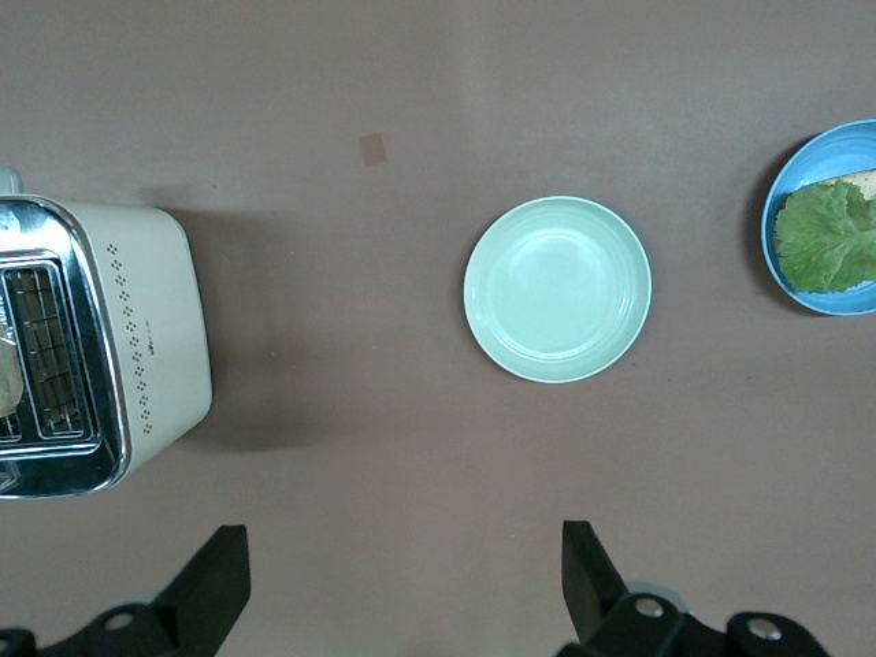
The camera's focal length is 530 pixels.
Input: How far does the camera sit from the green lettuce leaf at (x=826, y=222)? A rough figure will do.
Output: About 53 centimetres
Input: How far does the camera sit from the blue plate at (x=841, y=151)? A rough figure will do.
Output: About 55 centimetres
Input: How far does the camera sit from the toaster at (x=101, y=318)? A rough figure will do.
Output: About 42 centimetres
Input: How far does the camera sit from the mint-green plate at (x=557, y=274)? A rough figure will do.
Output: About 57 centimetres
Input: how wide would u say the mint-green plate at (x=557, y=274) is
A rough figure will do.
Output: About 20 centimetres
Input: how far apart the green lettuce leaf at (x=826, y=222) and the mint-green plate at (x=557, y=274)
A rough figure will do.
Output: About 27 centimetres
